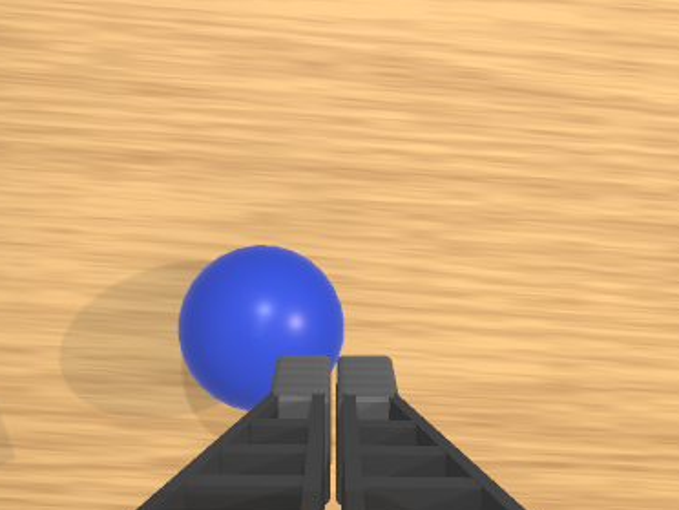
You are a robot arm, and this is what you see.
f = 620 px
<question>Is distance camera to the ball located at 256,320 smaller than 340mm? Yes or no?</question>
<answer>Yes.</answer>
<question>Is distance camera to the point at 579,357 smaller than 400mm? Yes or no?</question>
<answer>Yes.</answer>
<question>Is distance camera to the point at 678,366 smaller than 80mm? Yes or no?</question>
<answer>No.</answer>
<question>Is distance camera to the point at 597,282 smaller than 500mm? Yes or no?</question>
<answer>Yes.</answer>
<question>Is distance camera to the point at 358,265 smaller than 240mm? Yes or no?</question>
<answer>Yes.</answer>
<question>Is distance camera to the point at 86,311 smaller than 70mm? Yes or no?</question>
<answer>No.</answer>
